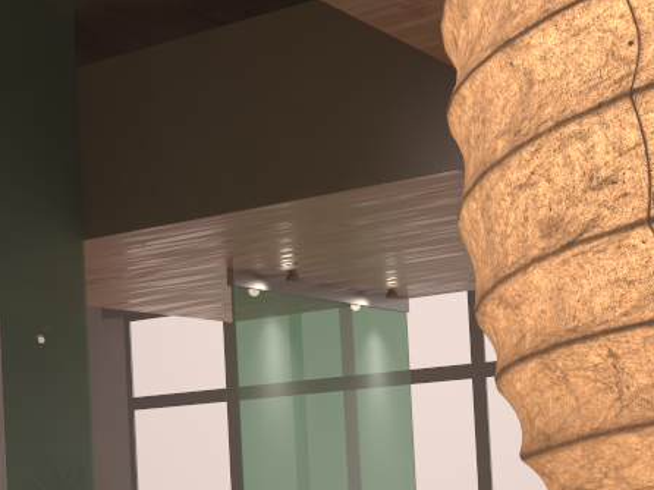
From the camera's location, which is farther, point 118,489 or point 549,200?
point 118,489

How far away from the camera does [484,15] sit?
42 centimetres

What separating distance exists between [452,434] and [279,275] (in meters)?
3.53

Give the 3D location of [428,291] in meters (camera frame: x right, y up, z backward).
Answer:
(0.46, -0.21, -5.90)

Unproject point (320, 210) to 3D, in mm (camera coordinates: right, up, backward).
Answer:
(-19, 102, -4034)

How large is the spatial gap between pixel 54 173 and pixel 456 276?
1905 millimetres

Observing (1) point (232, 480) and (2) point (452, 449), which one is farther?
(1) point (232, 480)

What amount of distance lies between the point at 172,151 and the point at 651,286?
3.88 metres

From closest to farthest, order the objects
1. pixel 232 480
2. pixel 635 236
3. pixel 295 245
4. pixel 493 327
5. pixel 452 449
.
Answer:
pixel 635 236
pixel 493 327
pixel 295 245
pixel 452 449
pixel 232 480

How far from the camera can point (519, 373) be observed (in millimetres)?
409

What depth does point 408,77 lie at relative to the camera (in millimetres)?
3704

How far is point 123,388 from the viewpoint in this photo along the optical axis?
33.2 feet

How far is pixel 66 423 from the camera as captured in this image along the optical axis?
163 inches

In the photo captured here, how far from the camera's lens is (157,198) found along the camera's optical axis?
418 centimetres

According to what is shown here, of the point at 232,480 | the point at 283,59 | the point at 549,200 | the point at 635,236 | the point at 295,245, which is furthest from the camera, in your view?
the point at 232,480

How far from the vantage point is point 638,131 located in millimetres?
336

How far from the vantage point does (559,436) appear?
390mm

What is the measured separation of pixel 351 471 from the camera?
18.1 ft

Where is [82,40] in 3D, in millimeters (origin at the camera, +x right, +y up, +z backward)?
(-864, 715, -4801)

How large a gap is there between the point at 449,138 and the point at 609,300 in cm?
328

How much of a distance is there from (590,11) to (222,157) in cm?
372

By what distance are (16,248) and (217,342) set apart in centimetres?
558

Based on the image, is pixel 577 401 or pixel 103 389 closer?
pixel 577 401
